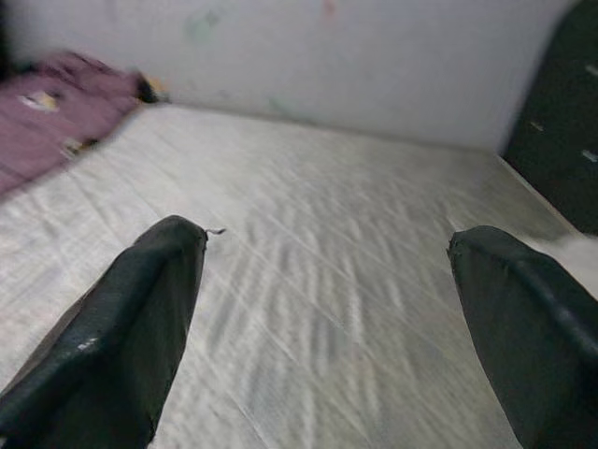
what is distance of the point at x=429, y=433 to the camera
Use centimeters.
About 45.5cm.
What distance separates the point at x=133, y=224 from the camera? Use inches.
About 29.0in.
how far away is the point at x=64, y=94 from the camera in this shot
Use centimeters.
About 118.2cm.
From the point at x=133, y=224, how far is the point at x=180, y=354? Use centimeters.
About 71.4cm.
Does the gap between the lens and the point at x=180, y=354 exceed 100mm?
No.
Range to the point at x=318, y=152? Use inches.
About 45.9in.
